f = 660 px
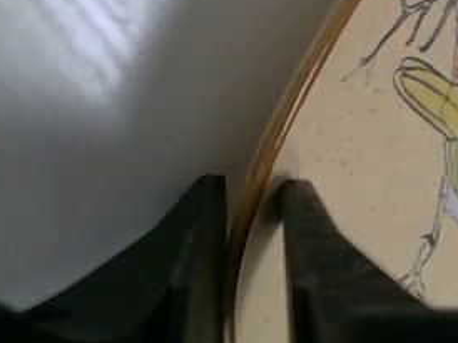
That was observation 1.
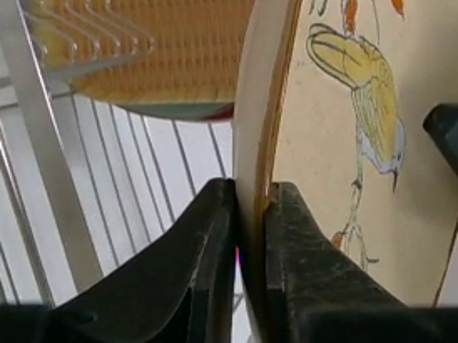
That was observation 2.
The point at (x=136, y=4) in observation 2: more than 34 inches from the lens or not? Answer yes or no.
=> No
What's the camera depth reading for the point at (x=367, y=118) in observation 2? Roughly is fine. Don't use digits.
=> Nine inches
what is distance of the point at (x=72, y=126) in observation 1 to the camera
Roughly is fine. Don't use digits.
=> Five inches
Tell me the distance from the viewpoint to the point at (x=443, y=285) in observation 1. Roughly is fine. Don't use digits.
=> Eight inches
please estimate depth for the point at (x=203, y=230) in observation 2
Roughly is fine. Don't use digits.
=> Four inches
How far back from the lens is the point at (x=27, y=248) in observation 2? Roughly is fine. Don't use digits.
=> Sixteen inches
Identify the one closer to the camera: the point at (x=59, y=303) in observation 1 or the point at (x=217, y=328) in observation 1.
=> The point at (x=59, y=303) in observation 1
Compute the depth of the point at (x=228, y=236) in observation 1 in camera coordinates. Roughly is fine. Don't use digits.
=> Five inches
